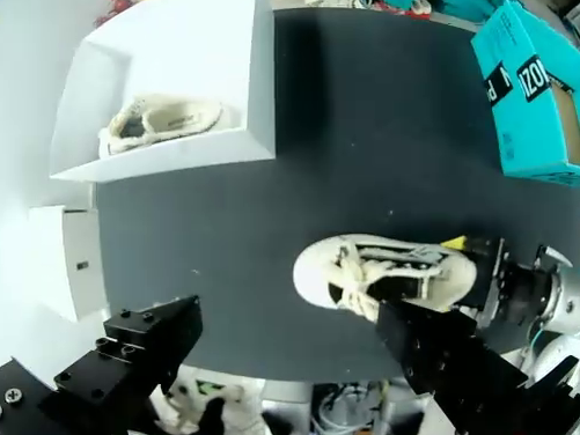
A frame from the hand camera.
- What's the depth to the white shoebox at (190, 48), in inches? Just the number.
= 14.1
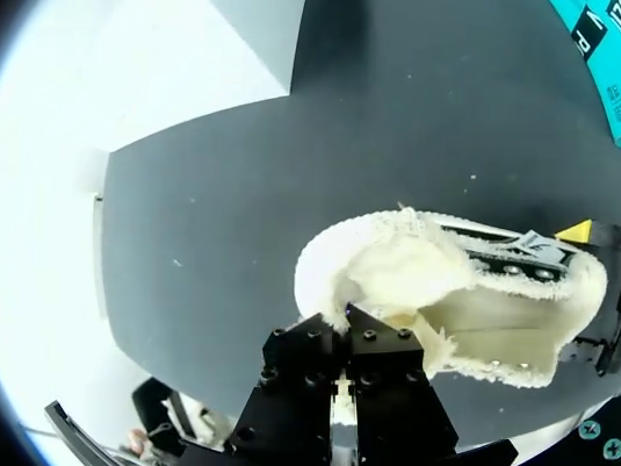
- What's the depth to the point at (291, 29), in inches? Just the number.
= 7.5
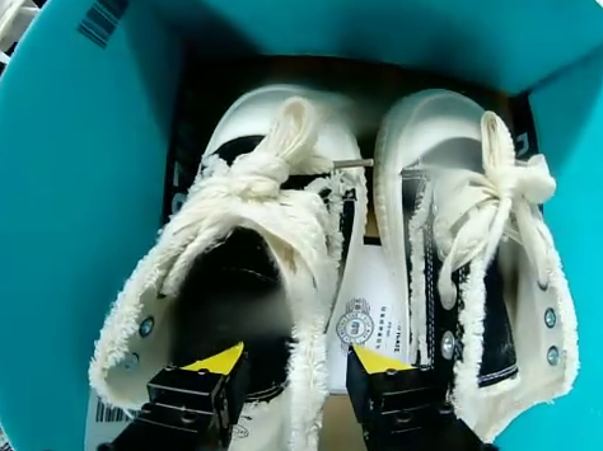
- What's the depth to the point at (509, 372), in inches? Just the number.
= 3.1
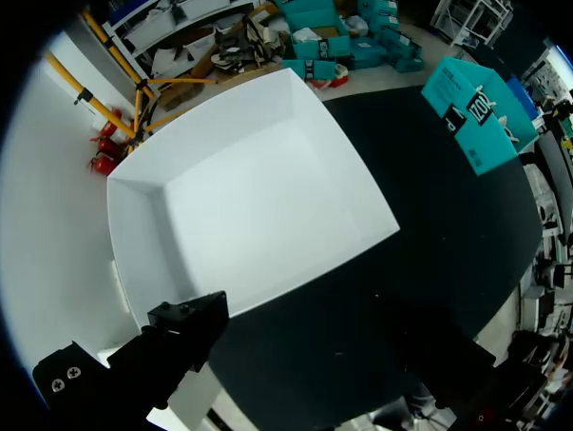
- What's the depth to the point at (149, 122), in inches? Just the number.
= 53.9
